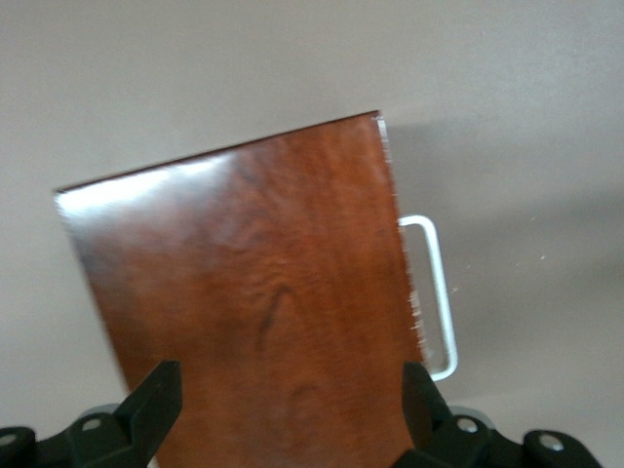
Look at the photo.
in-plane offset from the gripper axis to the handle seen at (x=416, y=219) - 14.3 cm to the right and 5.7 cm up
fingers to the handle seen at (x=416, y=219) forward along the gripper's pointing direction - 33.8 cm
